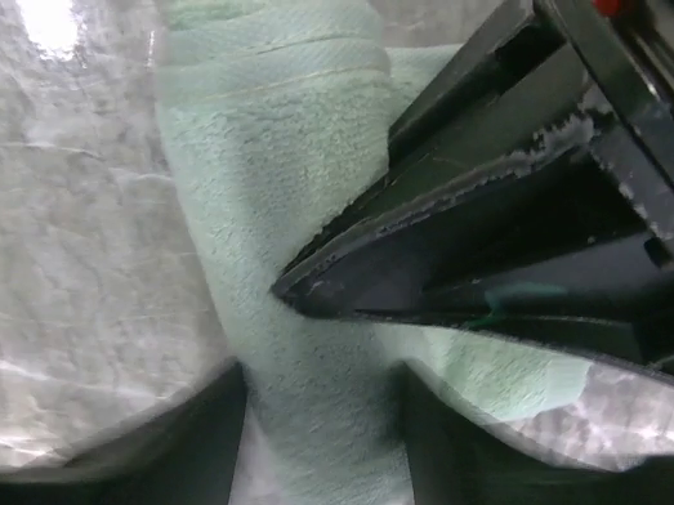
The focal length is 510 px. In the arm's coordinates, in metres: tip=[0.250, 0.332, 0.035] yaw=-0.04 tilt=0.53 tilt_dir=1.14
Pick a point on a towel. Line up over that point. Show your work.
Towel: pixel (282, 93)
Spot straight below the gripper: (322, 369)
Error right in the picture ≈ -0.009 m
Error up in the picture ≈ 0.075 m
Picture right, in the arm's axes = (cos(yaw), sin(yaw)) = (cos(-0.04), sin(-0.04)) = (0.999, -0.040)
Picture up, in the arm's axes = (-sin(yaw), cos(yaw)) = (0.040, 0.999)
Move = error right × picture right + error up × picture up = -0.009 × (0.999, -0.040) + 0.075 × (0.040, 0.999) = (-0.006, 0.075) m
Goal = tip + move = (0.250, 0.332) + (-0.006, 0.075) = (0.244, 0.407) m
Distance to move = √((-0.006)² + 0.075²) = 0.075 m
Lined up already (within 0.02 m)? 0.075 ≥ 0.02, so no
